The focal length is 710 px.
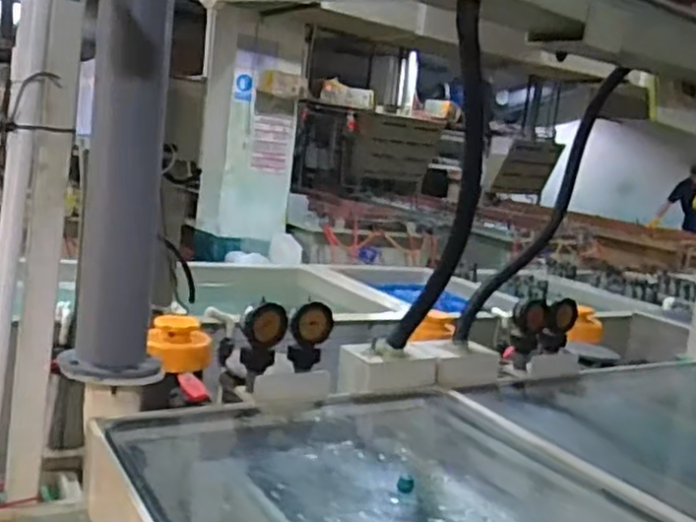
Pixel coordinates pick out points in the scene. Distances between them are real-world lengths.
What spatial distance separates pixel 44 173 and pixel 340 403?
626 mm

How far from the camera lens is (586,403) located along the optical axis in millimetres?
1470

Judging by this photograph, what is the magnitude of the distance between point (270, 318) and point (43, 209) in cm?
40.0

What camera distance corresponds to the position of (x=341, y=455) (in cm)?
103.8

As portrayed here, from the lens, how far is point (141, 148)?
110.2cm

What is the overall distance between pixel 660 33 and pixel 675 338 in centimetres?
90.3

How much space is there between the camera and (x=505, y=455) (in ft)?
3.86

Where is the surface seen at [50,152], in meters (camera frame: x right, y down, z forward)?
(-0.397, -0.145, 0.932)

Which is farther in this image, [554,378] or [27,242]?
[554,378]

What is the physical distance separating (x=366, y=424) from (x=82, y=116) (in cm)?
69.3

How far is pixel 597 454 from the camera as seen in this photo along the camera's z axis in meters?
1.32

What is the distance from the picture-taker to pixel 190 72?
7.119 ft

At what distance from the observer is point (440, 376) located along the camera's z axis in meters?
1.36

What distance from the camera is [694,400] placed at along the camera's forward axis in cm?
174.0

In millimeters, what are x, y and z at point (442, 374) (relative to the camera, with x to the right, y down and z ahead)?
(181, 218, 1367)

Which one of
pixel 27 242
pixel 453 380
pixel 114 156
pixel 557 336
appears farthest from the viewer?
pixel 557 336

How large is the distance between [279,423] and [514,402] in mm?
488

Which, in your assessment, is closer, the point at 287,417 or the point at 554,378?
the point at 287,417

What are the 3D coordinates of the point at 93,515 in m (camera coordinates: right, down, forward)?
(-0.352, 0.351, 0.976)

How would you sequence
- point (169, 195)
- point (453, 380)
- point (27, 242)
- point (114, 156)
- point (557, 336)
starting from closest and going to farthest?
1. point (27, 242)
2. point (114, 156)
3. point (453, 380)
4. point (557, 336)
5. point (169, 195)

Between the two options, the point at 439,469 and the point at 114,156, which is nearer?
the point at 439,469

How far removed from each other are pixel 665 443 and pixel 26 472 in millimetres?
1292

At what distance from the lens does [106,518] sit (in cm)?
92.2
